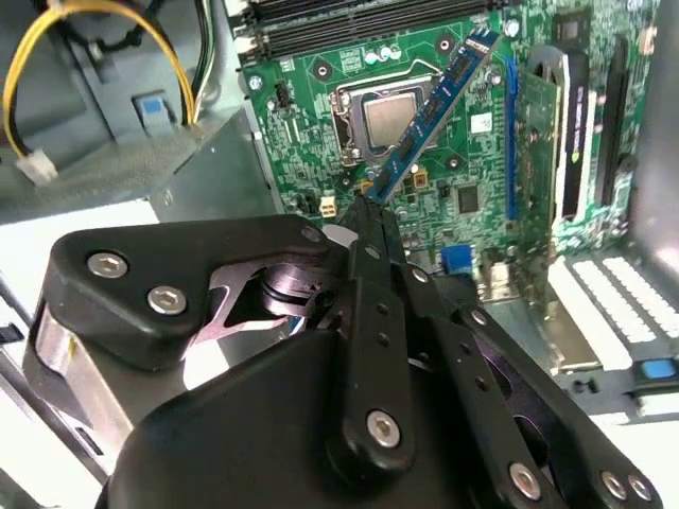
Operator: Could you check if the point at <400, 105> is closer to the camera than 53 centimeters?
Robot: yes
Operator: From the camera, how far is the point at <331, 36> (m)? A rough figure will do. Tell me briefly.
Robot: The point at <331, 36> appears at a camera distance of 0.25 meters.
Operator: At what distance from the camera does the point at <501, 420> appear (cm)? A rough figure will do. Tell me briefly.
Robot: From where the picture was taken, the point at <501, 420> is about 8 centimeters away.
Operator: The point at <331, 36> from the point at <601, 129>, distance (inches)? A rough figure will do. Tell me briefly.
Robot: The point at <331, 36> and the point at <601, 129> sit about 7 inches from each other.
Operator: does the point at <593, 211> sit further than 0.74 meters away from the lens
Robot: no
